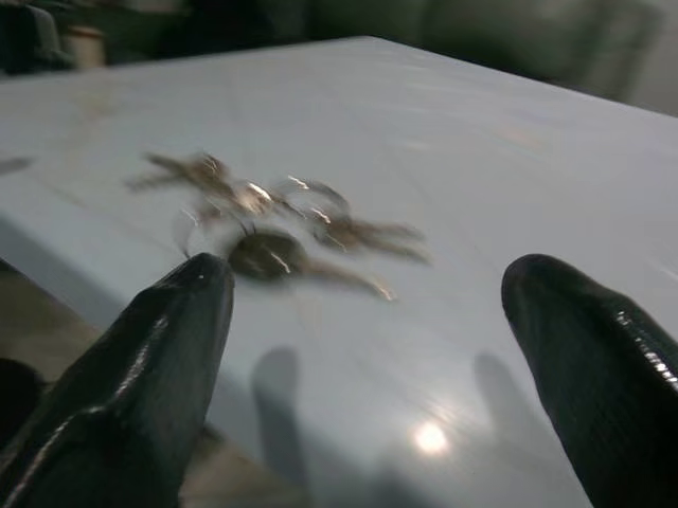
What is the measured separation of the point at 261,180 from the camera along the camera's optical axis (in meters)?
0.267

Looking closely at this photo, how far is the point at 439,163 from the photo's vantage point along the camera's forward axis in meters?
0.344

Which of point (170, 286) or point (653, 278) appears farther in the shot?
point (653, 278)

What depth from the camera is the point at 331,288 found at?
0.187 metres

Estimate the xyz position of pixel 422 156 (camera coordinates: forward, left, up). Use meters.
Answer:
(0.354, -0.070, 0.077)

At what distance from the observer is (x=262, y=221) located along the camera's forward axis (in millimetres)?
225

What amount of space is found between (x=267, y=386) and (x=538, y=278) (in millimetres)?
93

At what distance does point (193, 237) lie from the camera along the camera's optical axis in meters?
0.208

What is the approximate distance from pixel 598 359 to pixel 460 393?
0.087m

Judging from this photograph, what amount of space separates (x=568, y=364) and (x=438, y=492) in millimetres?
65

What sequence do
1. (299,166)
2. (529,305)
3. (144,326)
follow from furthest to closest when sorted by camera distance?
(299,166) → (529,305) → (144,326)

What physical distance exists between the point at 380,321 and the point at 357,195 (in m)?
0.110

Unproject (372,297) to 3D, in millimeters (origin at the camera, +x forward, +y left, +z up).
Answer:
(186, -15, -21)

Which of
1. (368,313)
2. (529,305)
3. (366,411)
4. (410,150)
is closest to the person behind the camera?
(529,305)

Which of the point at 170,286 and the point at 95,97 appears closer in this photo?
the point at 170,286

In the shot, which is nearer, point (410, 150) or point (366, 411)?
point (366, 411)

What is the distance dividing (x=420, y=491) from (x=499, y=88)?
70.8 centimetres

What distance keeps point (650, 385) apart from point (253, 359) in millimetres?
118

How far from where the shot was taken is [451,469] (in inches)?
4.95

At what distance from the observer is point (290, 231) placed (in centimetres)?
22.0

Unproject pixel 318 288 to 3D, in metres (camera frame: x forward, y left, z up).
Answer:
(0.186, 0.008, -0.017)

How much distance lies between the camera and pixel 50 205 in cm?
22.1

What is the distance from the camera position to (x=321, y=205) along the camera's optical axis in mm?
248
